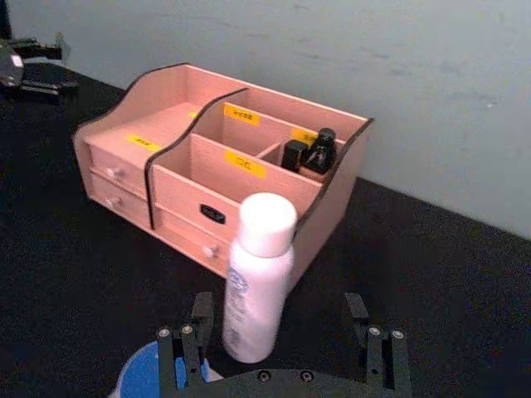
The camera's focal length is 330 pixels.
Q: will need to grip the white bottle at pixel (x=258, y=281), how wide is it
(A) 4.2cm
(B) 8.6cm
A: A
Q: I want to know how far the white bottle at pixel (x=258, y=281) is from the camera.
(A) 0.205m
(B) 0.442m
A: A
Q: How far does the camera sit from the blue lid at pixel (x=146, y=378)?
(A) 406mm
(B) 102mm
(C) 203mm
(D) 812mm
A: C
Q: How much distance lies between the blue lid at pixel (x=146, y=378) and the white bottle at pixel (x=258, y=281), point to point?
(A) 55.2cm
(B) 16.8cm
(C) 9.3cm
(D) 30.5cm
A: C
